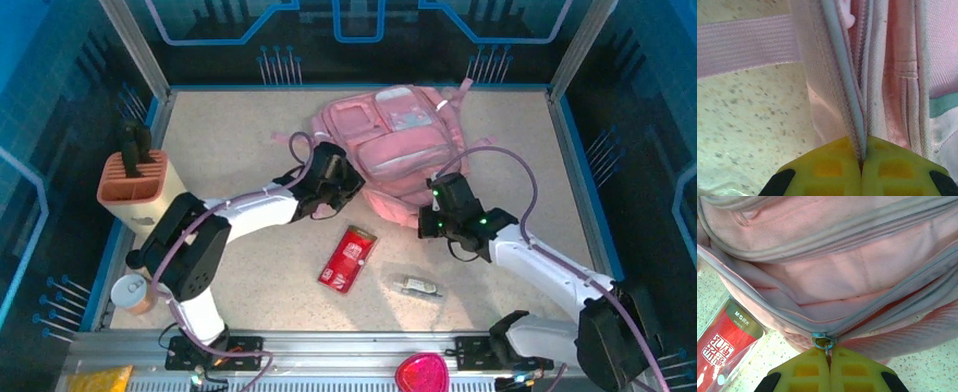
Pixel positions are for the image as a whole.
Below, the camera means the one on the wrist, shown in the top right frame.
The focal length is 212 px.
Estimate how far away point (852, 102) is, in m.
0.074
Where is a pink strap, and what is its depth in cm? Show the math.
Position in the image: (739, 45)
Endpoints: (733, 21), (742, 69)
Span in pixels = sqrt((742 - 733)**2 + (69 - 21)**2) = 49 px
Physical span ~ 2.9 cm
Depth = focal length * physical span / span in pixels = 212 * 2.9 / 49 = 12.5 cm
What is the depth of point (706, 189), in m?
0.132
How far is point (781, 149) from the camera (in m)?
0.166
